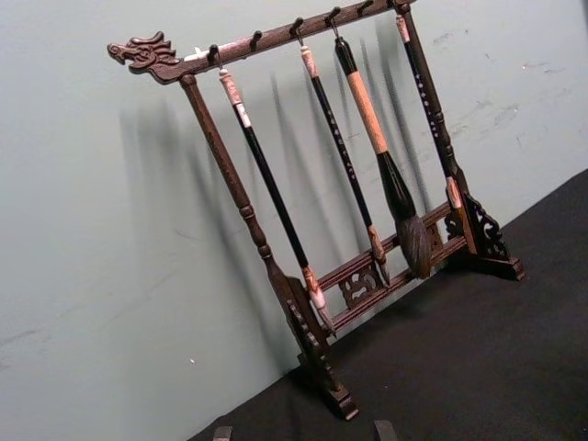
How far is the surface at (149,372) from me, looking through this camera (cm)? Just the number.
36.7

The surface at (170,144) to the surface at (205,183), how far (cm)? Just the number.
4.8

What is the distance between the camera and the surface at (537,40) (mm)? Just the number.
459

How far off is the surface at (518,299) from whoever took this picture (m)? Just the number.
0.351

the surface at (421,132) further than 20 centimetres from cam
yes

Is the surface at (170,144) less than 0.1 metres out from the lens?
no

